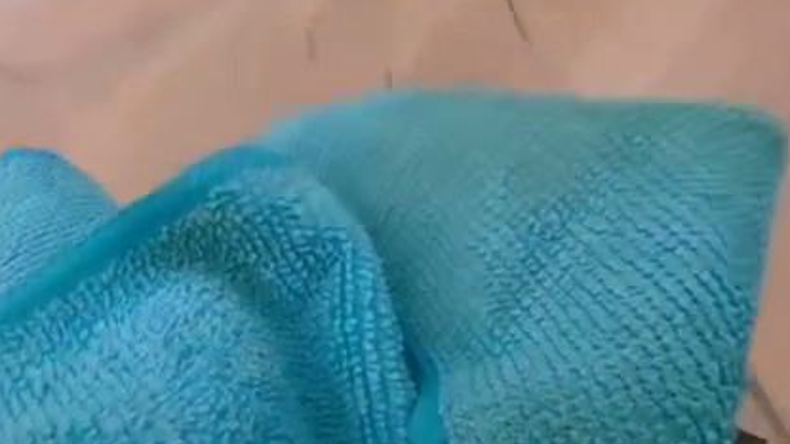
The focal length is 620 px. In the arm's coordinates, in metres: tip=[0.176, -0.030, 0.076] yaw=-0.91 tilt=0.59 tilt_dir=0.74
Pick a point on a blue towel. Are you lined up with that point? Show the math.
Blue towel: pixel (326, 330)
Spot straight below the gripper: (423, 408)
Offset right in the image ≈ -0.014 m
Offset up in the image ≈ 0.010 m
Image right, in the arm's axes = (cos(yaw), sin(yaw)) = (cos(-0.91), sin(-0.91)) = (0.614, -0.790)
Image up, in the arm's axes = (-sin(yaw), cos(yaw)) = (0.790, 0.614)
Move = offset right × image right + offset up × image up = -0.014 × (0.614, -0.790) + 0.010 × (0.790, 0.614) = (-0.001, 0.017) m
Goal = tip + move = (0.176, -0.030) + (-0.001, 0.017) = (0.175, -0.013) m
Length of the move = √((-0.001)² + 0.017²) = 0.017 m
Lined up (within 0.02 m)? 0.017 < 0.02, so yes
